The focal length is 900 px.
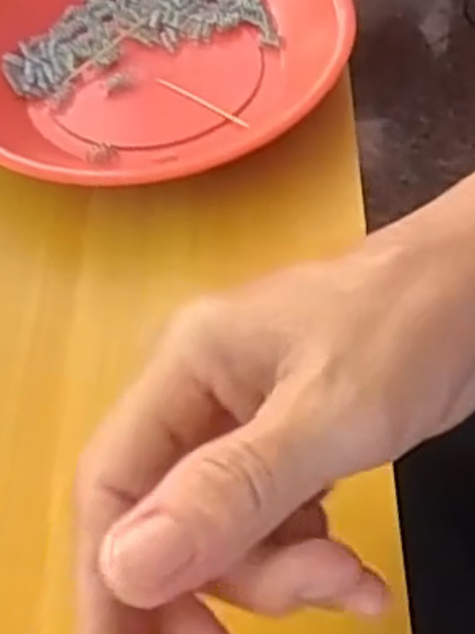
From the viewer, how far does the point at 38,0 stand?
0.47 metres

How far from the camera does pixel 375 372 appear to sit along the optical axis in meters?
0.21

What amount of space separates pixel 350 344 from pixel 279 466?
1.31 inches

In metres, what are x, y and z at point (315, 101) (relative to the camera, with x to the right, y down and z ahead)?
(0.034, -0.094, 0.386)

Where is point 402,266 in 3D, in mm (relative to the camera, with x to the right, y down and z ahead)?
(41, -13, 223)

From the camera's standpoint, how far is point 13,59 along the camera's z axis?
449 mm

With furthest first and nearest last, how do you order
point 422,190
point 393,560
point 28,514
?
point 422,190, point 28,514, point 393,560

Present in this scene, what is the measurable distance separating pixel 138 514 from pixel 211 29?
320mm

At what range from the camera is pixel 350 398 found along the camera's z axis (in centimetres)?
20.5

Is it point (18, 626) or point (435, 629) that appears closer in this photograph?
point (18, 626)

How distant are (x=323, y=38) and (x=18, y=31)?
160 mm

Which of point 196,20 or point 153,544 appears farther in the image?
point 196,20

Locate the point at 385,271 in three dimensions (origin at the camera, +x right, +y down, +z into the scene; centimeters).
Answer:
(3.7, -1.1, 22.2)

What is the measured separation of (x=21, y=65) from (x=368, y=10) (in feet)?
3.57

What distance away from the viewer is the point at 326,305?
21.9cm

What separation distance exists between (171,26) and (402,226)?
0.867ft

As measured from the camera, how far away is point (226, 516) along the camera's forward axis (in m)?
0.20

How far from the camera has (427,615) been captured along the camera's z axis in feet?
1.30

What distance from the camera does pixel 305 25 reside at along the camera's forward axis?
439mm

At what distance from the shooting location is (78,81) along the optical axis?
44.3cm

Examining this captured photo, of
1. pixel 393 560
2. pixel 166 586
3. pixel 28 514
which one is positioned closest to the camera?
pixel 166 586

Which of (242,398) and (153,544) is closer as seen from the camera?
(153,544)

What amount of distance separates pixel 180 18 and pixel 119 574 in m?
0.34
